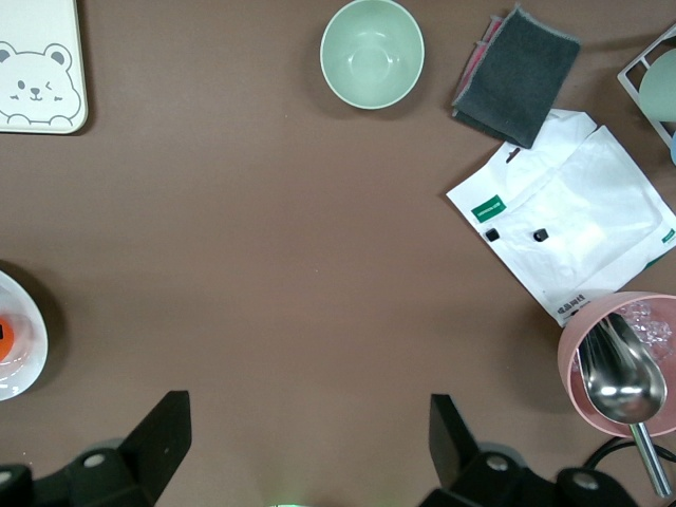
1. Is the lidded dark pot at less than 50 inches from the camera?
Not in the image
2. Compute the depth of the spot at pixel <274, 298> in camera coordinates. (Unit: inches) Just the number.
23.5
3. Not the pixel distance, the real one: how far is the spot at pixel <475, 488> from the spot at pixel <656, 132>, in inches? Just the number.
24.4
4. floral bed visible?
No
